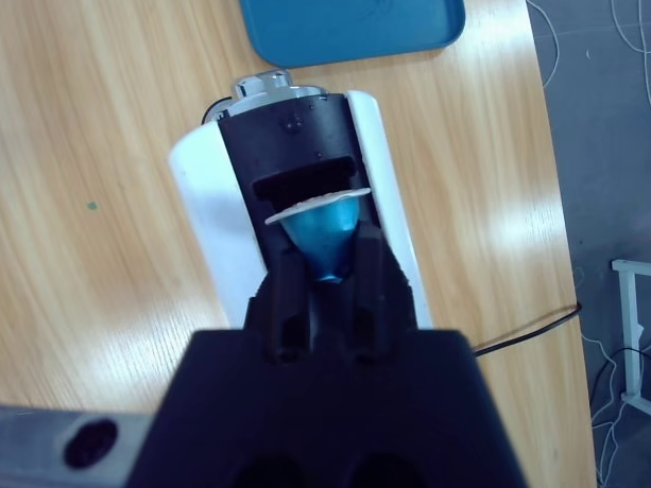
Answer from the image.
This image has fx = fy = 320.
What depth does the camera see the blue foil-rimmed coffee capsule at (x=319, y=231) at? -> 0.10 m
What depth does the camera see the spot at pixel (x=620, y=274) at? -> 1.39 m
What depth does the camera see the spot at pixel (x=640, y=373) at? -> 1.45 m
What depth does the camera see the spot at pixel (x=543, y=25) at? -> 1.24 m
